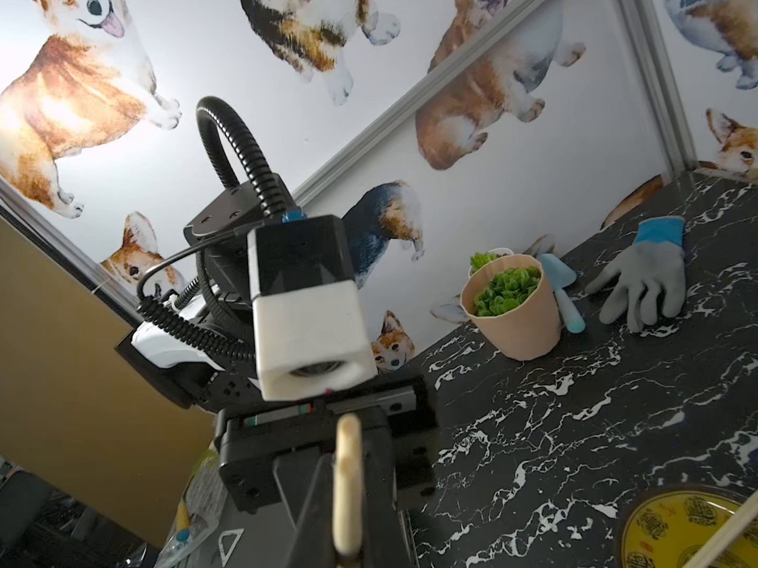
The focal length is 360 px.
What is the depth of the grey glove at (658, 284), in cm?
53.8
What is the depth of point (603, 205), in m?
0.72
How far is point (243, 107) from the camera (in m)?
0.61
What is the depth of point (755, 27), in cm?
47.2
